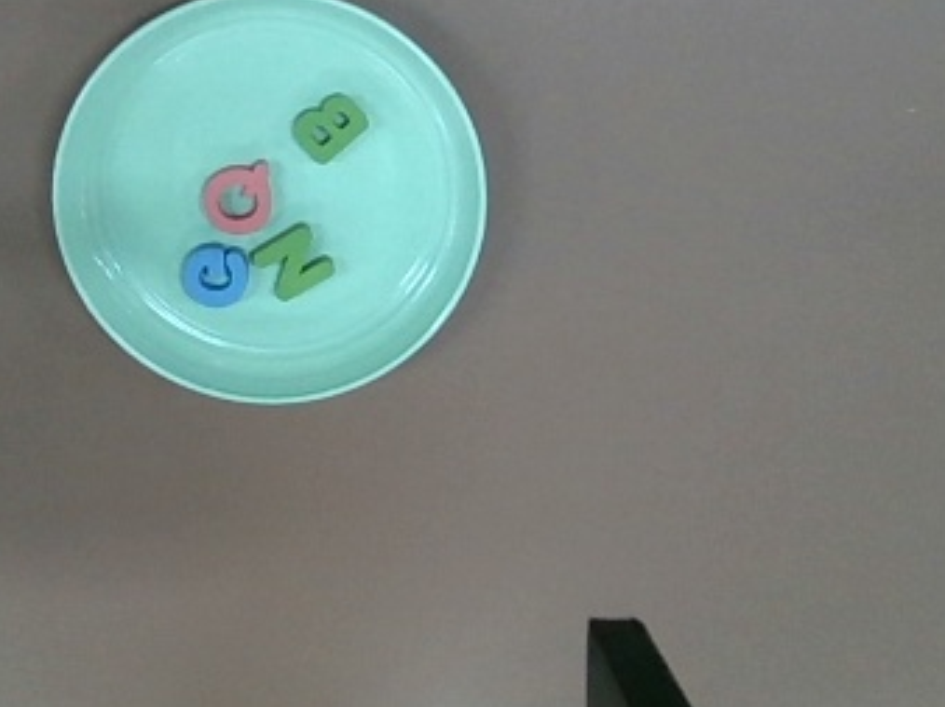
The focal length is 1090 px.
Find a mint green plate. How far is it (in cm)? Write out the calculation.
Pixel: (297, 82)
Opposite edges: (120, 47), (418, 345)
Size in the image = √((418 − 120)² + (345 − 47)²) = 421 px
True size ≈ 19.6 cm
Depth = focal length × true size ÷ size in the image = 1090 × 19.6 ÷ 421 = 50.7 cm
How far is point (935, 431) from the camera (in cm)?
56.4
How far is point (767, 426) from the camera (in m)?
0.56
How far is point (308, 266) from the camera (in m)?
0.52
